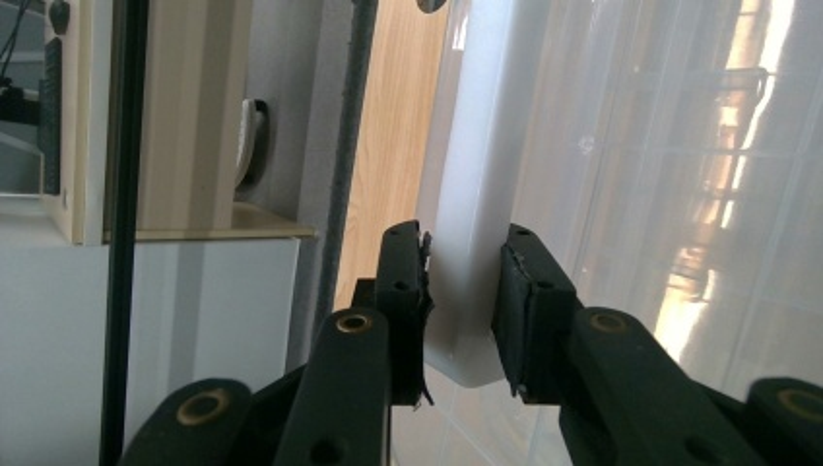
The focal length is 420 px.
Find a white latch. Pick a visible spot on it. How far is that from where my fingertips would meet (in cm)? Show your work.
Where the fingertips would meet: pixel (447, 259), depth ≈ 11.4 cm
White latch: pixel (464, 263), depth ≈ 9.5 cm
Ahead = object depth − fingertip depth = 9.5 − 11.4 = -1.9 cm
Right of the fingertips ≈ 0.2 cm
Down from the fingertips ≈ 0.0 cm
Total distance = √(ahead² + right² + down²) = √((-1.9)² + 0.2² + 0.0²) = 1.9 cm
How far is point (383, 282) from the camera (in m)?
0.085
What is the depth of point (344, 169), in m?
1.485
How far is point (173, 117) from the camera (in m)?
1.210
